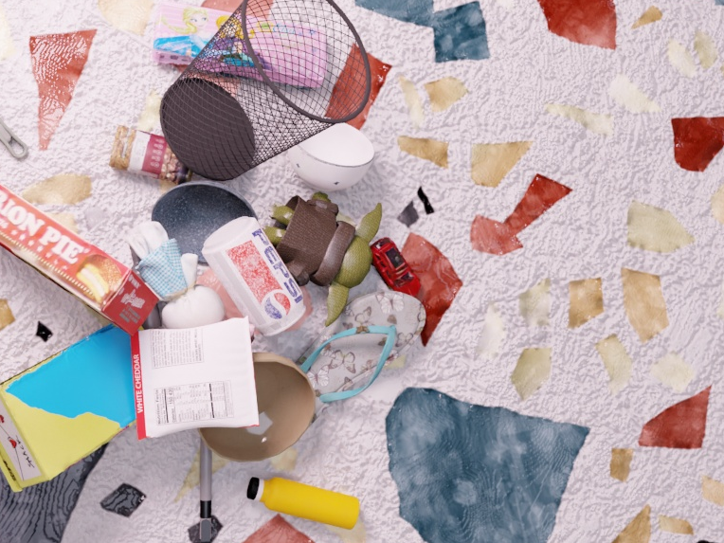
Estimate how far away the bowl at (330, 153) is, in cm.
113.9
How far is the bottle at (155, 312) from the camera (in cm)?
111.7
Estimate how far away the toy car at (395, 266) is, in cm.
117.4
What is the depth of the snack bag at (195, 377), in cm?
101.4
